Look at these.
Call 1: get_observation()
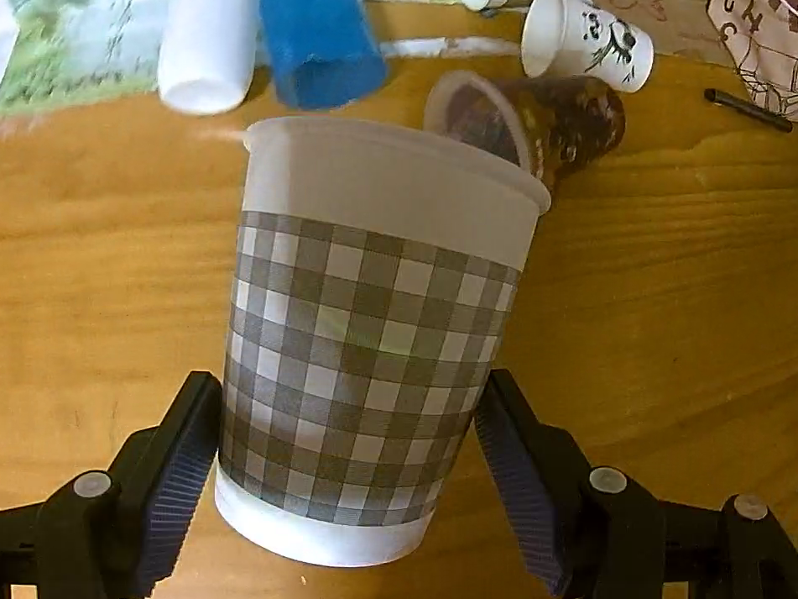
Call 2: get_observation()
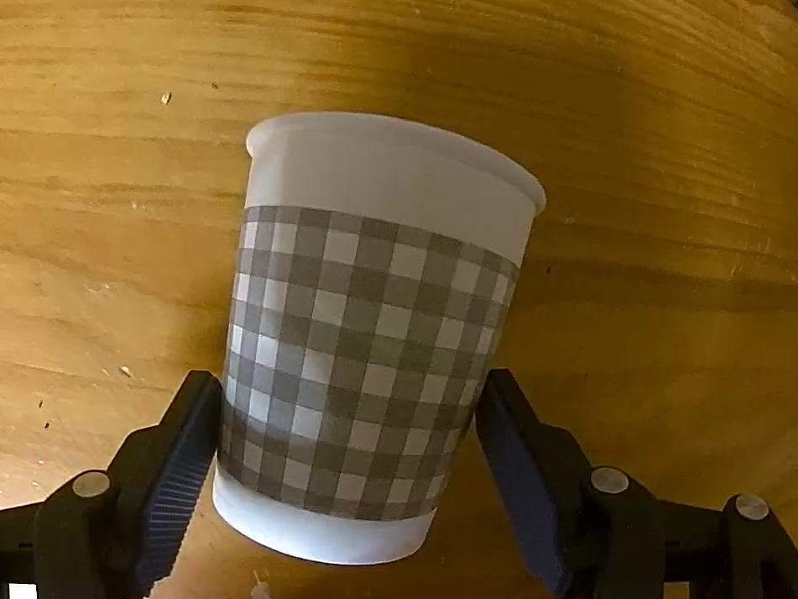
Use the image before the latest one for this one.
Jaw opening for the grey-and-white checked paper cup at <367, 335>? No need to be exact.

5 cm

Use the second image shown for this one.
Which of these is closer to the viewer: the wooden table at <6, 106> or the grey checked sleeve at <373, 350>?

the grey checked sleeve

